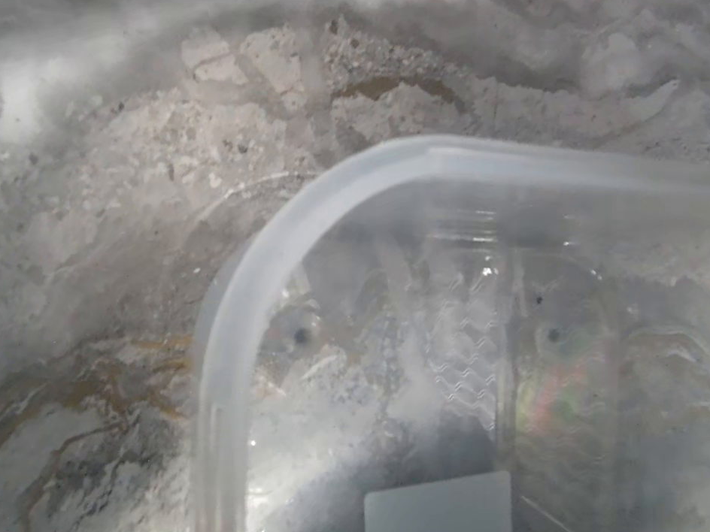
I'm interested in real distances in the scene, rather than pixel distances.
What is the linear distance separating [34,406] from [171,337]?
3.3 centimetres

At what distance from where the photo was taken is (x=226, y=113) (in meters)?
0.120

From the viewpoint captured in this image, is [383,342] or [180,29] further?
[383,342]

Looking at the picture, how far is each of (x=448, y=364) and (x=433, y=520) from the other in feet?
0.129

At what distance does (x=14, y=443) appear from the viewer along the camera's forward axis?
94mm

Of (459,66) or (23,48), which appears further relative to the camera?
(459,66)

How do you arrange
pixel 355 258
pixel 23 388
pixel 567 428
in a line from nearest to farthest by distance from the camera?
1. pixel 23 388
2. pixel 355 258
3. pixel 567 428

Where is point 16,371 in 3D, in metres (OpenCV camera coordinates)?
(-0.073, 0.021, 0.094)

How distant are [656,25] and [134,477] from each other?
19.6 cm

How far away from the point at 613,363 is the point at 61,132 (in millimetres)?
165

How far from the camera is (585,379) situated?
16.9 centimetres

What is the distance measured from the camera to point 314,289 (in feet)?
0.424

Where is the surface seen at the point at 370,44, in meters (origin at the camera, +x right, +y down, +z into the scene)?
(0.002, -0.054, 0.139)

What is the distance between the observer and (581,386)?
6.62 inches

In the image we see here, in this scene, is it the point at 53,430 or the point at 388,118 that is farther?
the point at 388,118

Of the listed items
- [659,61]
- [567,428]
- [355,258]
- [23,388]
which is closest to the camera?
[23,388]

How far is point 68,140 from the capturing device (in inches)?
4.00

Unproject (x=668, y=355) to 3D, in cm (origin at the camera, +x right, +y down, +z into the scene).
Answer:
(9.1, 2.7, 18.4)

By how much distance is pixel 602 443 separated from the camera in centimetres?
17.1

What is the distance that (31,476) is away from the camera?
95 millimetres

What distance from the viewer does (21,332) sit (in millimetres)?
95

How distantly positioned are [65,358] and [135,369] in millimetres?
16

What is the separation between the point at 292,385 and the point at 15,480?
0.220ft
